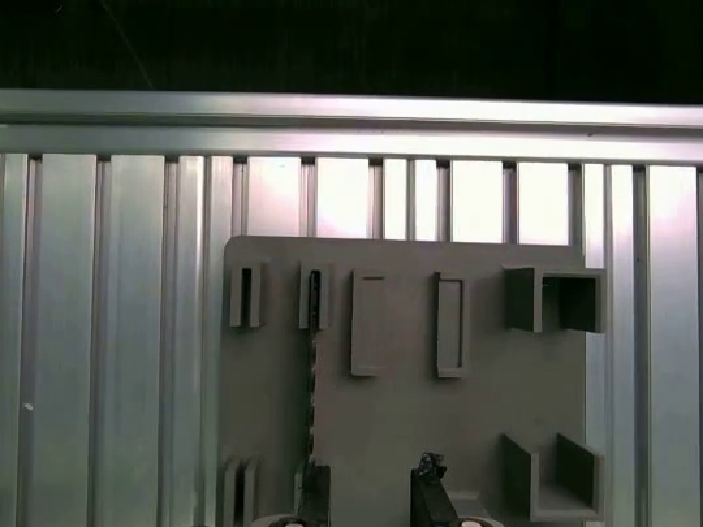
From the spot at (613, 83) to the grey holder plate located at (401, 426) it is 111.4cm.
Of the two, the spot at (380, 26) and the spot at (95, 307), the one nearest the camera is the spot at (95, 307).
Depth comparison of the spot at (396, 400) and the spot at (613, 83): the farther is the spot at (613, 83).
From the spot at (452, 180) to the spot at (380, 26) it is 92.1cm.
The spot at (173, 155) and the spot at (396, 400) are 19.0cm apart.
